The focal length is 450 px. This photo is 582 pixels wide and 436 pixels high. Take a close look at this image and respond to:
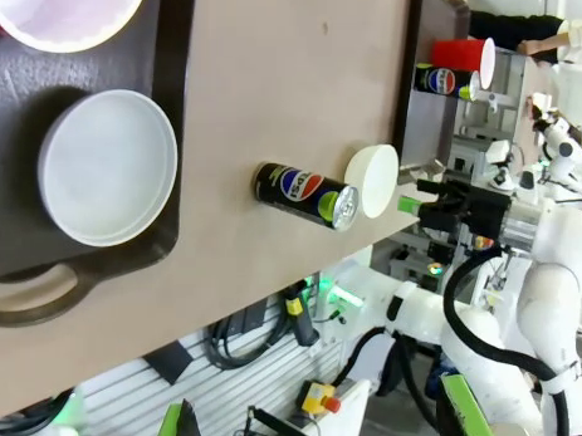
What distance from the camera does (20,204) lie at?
0.995 feet

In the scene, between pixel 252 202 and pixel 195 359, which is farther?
pixel 195 359

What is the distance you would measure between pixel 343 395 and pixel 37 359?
3.034 ft

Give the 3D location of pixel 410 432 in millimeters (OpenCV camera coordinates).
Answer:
(724, 1304, 2480)

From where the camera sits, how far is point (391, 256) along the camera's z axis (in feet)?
9.40

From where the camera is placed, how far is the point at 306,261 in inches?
25.24

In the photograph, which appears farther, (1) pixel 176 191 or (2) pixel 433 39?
(2) pixel 433 39

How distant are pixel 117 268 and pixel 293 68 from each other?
29.4cm

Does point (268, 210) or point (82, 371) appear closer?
point (82, 371)

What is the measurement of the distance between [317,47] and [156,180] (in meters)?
0.28

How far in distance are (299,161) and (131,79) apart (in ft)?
0.85

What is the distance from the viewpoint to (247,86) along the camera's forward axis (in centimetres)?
45.7

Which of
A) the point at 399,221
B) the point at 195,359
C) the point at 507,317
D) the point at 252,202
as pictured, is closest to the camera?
the point at 252,202

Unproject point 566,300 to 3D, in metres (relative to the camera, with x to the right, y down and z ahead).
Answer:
(0.371, 0.108, 0.528)

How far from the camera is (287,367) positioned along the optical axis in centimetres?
95.3

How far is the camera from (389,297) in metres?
0.94

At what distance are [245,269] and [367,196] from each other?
20.2 centimetres

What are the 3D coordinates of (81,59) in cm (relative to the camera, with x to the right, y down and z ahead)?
(-15.9, -12.1, 30.6)

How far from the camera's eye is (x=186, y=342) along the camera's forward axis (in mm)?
674

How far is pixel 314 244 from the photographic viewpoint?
2.119 feet

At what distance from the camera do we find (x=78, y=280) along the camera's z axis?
347mm

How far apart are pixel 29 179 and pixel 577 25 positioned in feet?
6.59

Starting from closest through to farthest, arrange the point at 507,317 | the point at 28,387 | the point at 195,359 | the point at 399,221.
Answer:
the point at 28,387, the point at 195,359, the point at 399,221, the point at 507,317
